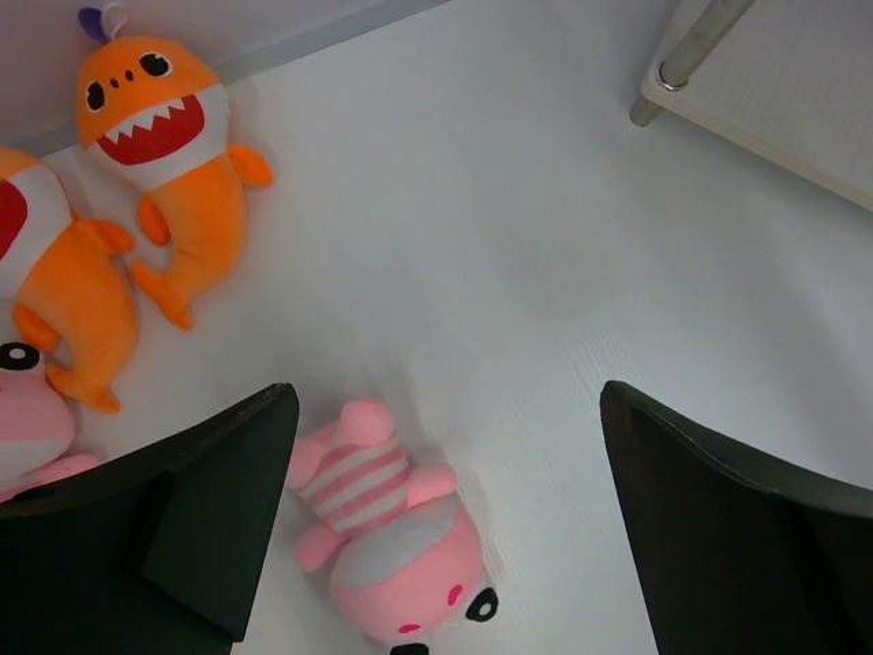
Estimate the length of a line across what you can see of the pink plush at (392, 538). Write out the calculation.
Physical span: about 16.6 cm
Opposite edges: (315, 432), (449, 618)
Apparent span = sqrt((449 - 315)^2 + (618 - 432)^2) = 229 px
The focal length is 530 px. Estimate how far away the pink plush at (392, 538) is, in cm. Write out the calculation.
Distance = focal length * physical span / apparent span = 530 * 16.6 / 229 = 38.4 cm
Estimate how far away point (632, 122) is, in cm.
51.8
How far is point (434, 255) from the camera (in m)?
0.485
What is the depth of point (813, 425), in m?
0.488
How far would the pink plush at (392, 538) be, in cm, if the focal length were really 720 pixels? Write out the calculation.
Distance = focal length * physical span / apparent span = 720 * 16.6 / 229 = 52.2 cm
